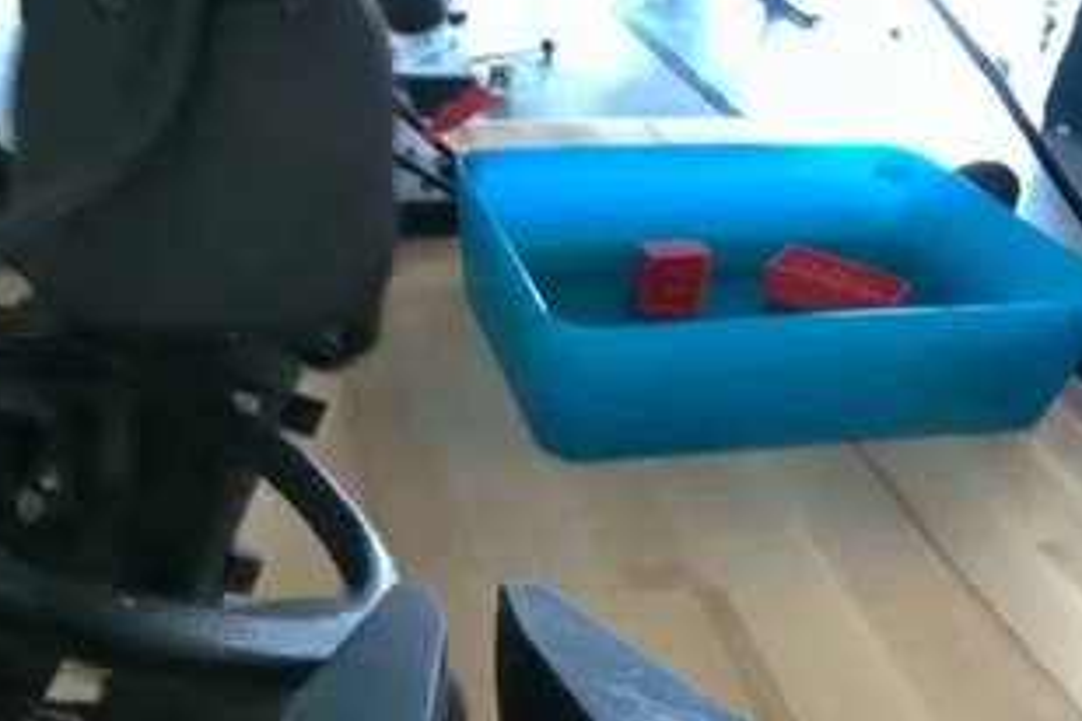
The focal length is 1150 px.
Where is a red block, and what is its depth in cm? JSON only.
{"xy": [817, 281], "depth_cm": 55.9}
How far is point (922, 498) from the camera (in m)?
0.459
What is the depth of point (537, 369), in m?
0.459
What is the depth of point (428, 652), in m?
0.089
